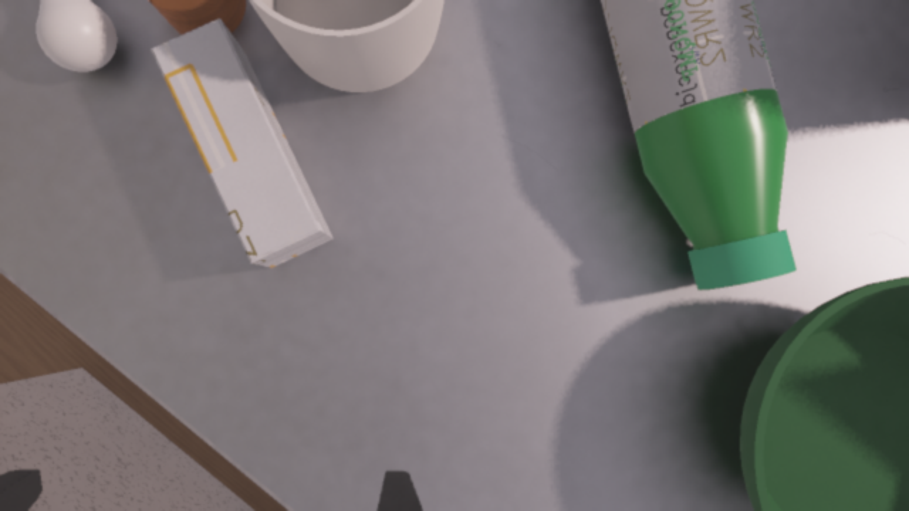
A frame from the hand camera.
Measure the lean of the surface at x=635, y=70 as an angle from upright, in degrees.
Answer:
~17°
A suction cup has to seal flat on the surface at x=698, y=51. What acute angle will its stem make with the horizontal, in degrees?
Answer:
~71°
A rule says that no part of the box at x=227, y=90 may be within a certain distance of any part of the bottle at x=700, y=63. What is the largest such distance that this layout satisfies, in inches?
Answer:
~4.2 inches
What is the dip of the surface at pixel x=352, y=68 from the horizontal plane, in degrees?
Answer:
~87°
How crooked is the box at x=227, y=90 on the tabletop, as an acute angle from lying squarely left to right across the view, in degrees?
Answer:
~64°
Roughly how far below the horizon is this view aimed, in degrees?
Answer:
~86°
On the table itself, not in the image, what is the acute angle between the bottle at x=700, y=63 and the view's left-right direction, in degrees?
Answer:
~77°
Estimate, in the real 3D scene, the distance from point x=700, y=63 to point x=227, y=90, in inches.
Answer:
~5.6 inches
